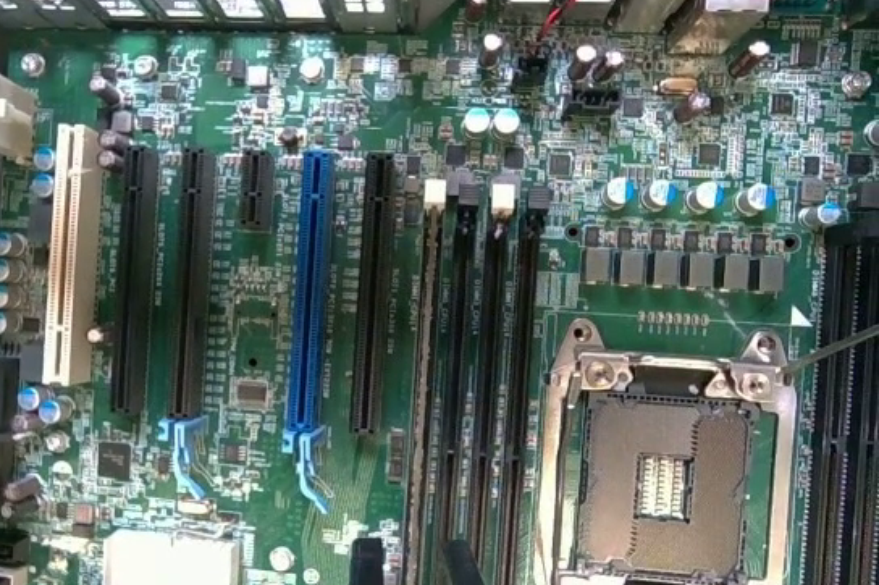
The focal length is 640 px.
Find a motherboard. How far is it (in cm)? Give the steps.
Pixel: (482, 286)
Edge pixels: (22, 359), (825, 316)
Span in the image = √((825 - 22)² + (359 - 316)²) = 804 px
True span ≈ 26.5 cm
Distance = focal length · true span / span in the image = 640 · 26.5 / 804 = 21.1 cm
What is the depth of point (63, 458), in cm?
22.4
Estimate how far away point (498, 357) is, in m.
0.206
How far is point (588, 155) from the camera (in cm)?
20.5
